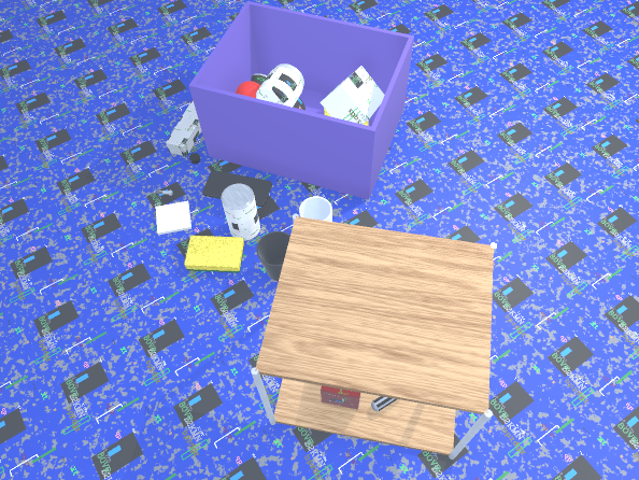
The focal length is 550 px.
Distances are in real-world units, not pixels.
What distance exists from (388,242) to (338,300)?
129mm

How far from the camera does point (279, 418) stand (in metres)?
0.986

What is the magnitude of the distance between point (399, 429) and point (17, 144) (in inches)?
44.04

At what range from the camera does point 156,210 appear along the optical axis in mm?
1241

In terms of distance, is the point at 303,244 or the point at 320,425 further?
the point at 320,425

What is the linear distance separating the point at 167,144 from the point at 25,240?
375mm

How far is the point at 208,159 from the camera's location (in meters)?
1.327

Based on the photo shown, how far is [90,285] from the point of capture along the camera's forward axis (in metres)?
1.151

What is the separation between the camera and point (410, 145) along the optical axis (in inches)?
52.63

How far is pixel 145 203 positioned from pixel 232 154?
0.745 feet

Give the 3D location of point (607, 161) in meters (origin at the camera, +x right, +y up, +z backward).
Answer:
(0.675, 0.183, -1.296)

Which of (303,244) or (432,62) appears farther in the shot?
(432,62)

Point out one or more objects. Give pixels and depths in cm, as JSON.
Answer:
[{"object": "box", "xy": [185, 132], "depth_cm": 132.6}, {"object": "jar", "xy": [282, 85], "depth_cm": 116.8}, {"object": "cup", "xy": [273, 252], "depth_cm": 115.3}, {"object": "sponge", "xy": [214, 254], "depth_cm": 115.4}]

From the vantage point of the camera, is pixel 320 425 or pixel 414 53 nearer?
pixel 320 425

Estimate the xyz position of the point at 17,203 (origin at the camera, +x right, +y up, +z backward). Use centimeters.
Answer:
(-68.6, 8.2, -126.9)

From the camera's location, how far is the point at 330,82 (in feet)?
4.592

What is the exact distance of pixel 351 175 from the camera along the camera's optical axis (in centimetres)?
120.4

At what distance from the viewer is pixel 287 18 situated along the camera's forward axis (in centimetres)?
128.6
